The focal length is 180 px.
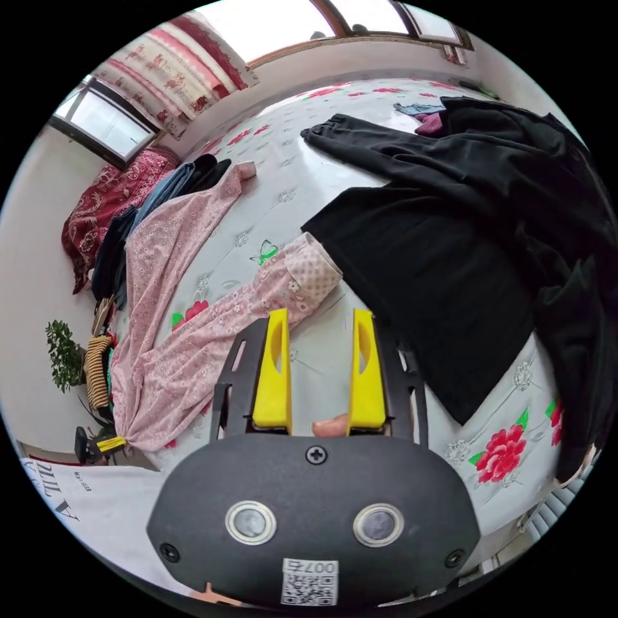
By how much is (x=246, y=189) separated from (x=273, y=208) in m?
0.16

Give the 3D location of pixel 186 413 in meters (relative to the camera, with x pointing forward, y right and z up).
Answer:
(0.259, -0.229, -0.178)

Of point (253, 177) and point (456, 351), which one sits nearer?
point (456, 351)

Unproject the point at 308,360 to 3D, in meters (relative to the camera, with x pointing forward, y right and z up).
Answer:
(0.207, -0.003, -0.051)

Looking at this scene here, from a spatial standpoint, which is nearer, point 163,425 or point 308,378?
point 308,378

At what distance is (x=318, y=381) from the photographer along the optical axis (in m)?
0.20

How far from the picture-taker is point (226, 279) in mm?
299

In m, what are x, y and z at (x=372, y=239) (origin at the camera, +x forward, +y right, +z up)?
(0.214, 0.080, 0.100)

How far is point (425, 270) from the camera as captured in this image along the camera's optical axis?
0.18 metres

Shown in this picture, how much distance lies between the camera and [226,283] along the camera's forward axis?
295 mm

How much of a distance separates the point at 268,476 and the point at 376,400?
48 mm

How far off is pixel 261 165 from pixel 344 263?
42.4cm

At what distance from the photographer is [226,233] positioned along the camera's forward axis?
343 millimetres

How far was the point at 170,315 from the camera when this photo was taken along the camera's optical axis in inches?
13.96

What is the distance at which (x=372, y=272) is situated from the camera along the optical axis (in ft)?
0.68

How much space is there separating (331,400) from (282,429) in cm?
14.1

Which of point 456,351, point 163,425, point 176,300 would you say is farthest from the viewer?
point 176,300

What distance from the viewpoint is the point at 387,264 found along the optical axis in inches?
7.89

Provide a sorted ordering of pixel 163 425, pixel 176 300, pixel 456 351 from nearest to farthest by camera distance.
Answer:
pixel 456 351
pixel 163 425
pixel 176 300

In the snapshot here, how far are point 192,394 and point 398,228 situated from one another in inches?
16.04

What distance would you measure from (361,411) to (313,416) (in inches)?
5.88

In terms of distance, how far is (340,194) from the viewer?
236 millimetres

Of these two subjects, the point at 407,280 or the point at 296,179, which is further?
the point at 296,179
